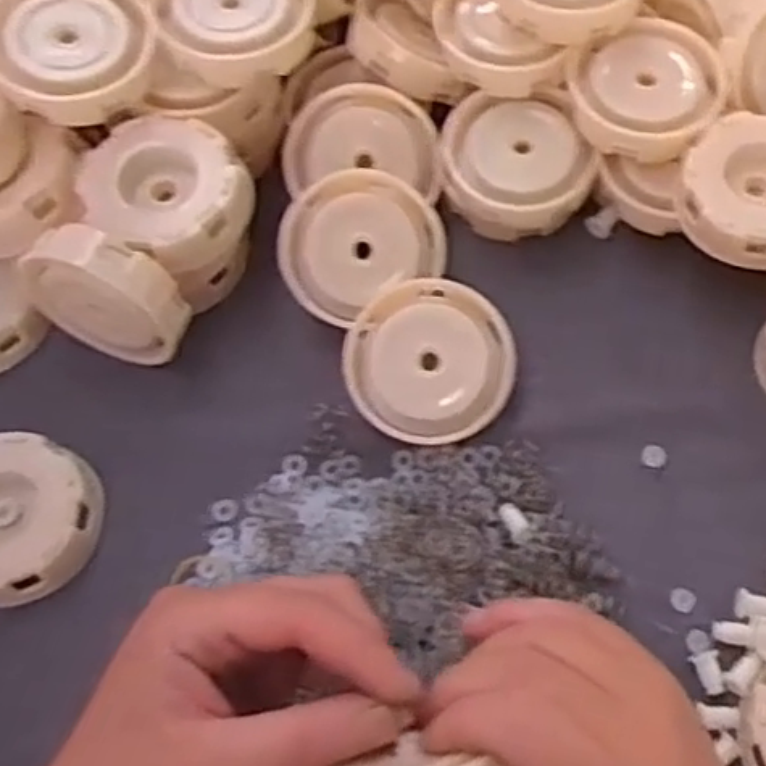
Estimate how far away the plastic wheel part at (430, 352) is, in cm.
43.1
